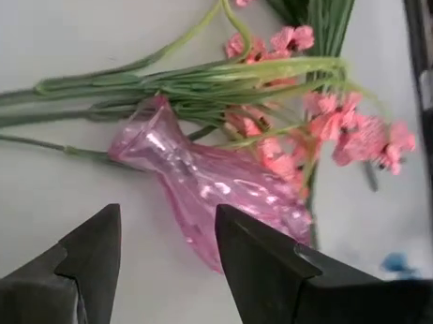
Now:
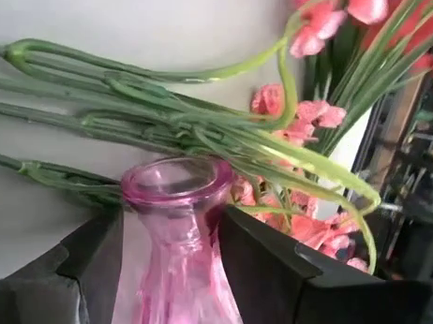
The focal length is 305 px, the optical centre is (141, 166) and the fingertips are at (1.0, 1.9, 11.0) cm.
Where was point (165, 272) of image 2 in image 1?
[173, 185]
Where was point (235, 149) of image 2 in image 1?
[214, 90]
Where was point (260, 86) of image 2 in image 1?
[226, 40]
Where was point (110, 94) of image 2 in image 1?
[102, 91]
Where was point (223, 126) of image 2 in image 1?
[182, 76]
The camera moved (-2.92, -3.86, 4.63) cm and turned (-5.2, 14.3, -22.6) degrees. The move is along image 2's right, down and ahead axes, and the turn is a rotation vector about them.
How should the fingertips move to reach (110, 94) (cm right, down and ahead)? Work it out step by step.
Same point in image 1: (102, 91)
Lens distortion: small
With the camera's turn undone = (102, 91) rotated by (5.2, -14.3, 22.6) degrees = (61, 31)
Shift in y = 31 − 94 = -63 px
Pixels from centre = 31 − 166 = -135 px
Depth = (focal length × move down − pixels from centre × move ahead) / shift = (305 × (-3.86) − (-135) × 4.63) / (-63) = (-1177.3 − (-625.05)) / (-63) = -552.25 / (-63) = 8.8 cm
Right of the camera = (x − centre x) × depth / focal length = (110 − 141) × 8.8 / 305 = -0.9 cm
Down from the camera = (y − centre y) × depth / focal length = (94 − 166) × 8.8 / 305 = -2.1 cm
From the fingertips = (right, down, depth) − fingertips = (-0.9, -2.1, 8.8) − (1.0, 1.9, 11.0) = (-1.9, -4.0, -2.2) cm
Would the fingertips close on that exact spot? no
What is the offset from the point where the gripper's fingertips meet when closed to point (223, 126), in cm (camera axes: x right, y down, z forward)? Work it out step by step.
Same point in image 1: (182, 76)
Lens distortion: small
With the camera's turn undone = (182, 76) rotated by (5.2, -14.3, 22.6) degrees = (145, 56)
Shift in x = 145 − 223 = -78 px
Pixels from centre = 145 − 141 = 4 px
Depth = (focal length × move right − pixels from centre × move ahead) / shift = (305 × (-2.92) − 4 × 4.63) / (-78) = (-890.6 − 18.52) / (-78) = -909.12 / (-78) = 11.7 cm
Right of the camera = (x − centre x) × depth / focal length = (223 − 141) × 11.7 / 305 = 3.1 cm
Down from the camera = (y − centre y) × depth / focal length = (126 − 166) × 11.7 / 305 = -1.5 cm
From the fingertips = (right, down, depth) − fingertips = (3.1, -1.5, 11.7) − (1.0, 1.9, 11.0) = (2.1, -3.4, 0.7) cm
Would the fingertips close on that exact spot? no
